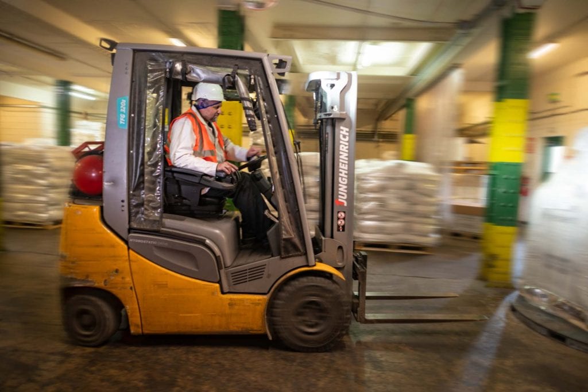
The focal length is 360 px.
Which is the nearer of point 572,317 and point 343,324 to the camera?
point 343,324

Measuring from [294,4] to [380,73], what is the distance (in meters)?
4.69

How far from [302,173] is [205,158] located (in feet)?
2.91

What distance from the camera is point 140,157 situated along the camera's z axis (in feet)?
8.59

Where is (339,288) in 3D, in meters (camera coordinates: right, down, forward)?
(0.35, 0.71, 2.81)

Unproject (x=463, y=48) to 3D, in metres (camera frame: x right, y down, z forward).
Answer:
(3.16, -2.74, 6.75)

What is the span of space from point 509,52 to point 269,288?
442 cm

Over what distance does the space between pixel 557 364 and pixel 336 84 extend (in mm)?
2881

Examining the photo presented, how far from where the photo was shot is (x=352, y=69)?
991cm

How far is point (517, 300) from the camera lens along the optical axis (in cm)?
424

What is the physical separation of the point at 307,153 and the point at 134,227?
14.4ft

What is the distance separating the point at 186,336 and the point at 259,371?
2.76ft

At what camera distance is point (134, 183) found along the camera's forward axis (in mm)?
2631

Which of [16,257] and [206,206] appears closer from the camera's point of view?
[206,206]

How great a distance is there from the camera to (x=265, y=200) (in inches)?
135

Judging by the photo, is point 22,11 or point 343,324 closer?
point 343,324

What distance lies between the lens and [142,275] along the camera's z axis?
2645 mm

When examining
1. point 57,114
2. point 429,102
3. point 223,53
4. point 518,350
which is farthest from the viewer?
point 57,114

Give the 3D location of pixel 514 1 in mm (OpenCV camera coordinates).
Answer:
(2817, -2480, 4629)

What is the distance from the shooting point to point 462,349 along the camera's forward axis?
3.10 meters

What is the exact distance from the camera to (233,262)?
9.28 feet

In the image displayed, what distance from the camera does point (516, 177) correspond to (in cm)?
485

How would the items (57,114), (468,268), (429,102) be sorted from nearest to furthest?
(468,268), (429,102), (57,114)
